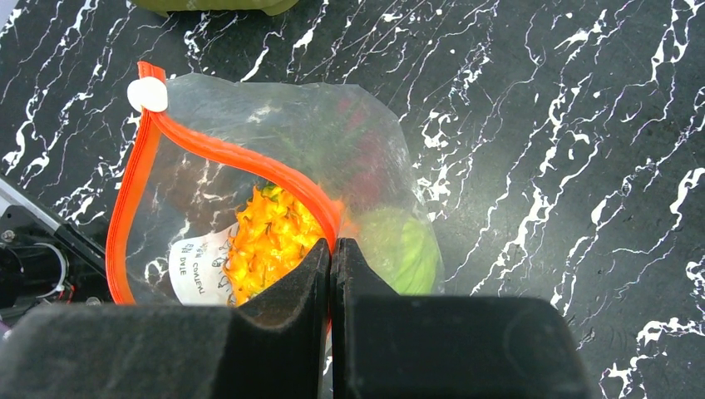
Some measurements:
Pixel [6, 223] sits 45.4cm from the camera.
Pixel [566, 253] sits 36.5cm from the camera.
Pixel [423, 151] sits 39.2cm from the camera.
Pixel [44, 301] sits 42.4cm from the camera.
